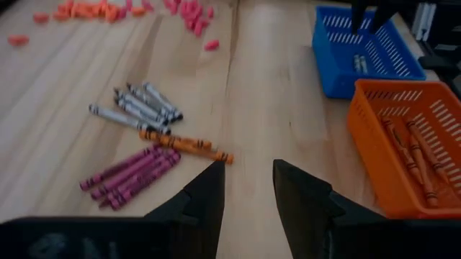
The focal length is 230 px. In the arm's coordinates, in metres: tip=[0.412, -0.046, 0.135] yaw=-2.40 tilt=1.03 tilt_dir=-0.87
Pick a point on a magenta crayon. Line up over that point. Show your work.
Magenta crayon: at (109, 172)
Going straight down, the gripper lands at: (234, 244)
Error right in the image: about -0.129 m
Error up in the image: about 0.064 m
Image right, in the arm's axes = (cos(yaw), sin(yaw)) = (cos(-2.40), sin(-2.40)) = (-0.737, -0.675)
Image up, in the arm's axes = (-sin(yaw), cos(yaw)) = (0.675, -0.737)
Move = error right * image right + error up * image up = -0.129 * (-0.737, -0.675) + 0.064 * (0.675, -0.737) = (0.138, 0.040) m
New position = tip + move = (0.412, -0.046) + (0.138, 0.040) = (0.550, -0.006) m
Distance to move = sqrt(0.138^2 + 0.040^2) = 0.144 m
Lined up already (within 0.02 m)? 0.144 >= 0.02, so no
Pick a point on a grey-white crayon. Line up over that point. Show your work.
Grey-white crayon: at (153, 92)
Going straight down, the gripper lands at: (234, 244)
Error right in the image: about -0.108 m
Error up in the image: about 0.179 m
Image right, in the arm's axes = (cos(yaw), sin(yaw)) = (cos(-2.40), sin(-2.40)) = (-0.737, -0.675)
Image up, in the arm's axes = (-sin(yaw), cos(yaw)) = (0.675, -0.737)
Move = error right * image right + error up * image up = -0.108 * (-0.737, -0.675) + 0.179 * (0.675, -0.737) = (0.200, -0.059) m
New position = tip + move = (0.412, -0.046) + (0.200, -0.059) = (0.612, -0.105) m
Distance to move = sqrt(0.200^2 + (-0.059)^2) = 0.209 m
Lined up already (within 0.02 m)? 0.209 >= 0.02, so no
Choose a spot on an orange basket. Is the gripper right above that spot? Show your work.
Orange basket: at (421, 101)
Going straight down, the gripper lands at: (234, 244)
Error right in the image: about 0.234 m
Error up in the image: about 0.159 m
Image right, in the arm's axes = (cos(yaw), sin(yaw)) = (cos(-2.40), sin(-2.40)) = (-0.737, -0.675)
Image up, in the arm's axes = (-sin(yaw), cos(yaw)) = (0.675, -0.737)
Move = error right * image right + error up * image up = 0.234 * (-0.737, -0.675) + 0.159 * (0.675, -0.737) = (-0.065, -0.275) m
New position = tip + move = (0.412, -0.046) + (-0.065, -0.275) = (0.347, -0.321) m
Distance to move = sqrt((-0.065)^2 + (-0.275)^2) = 0.283 m
Lined up (within 0.02 m)? 0.283 >= 0.02, so no
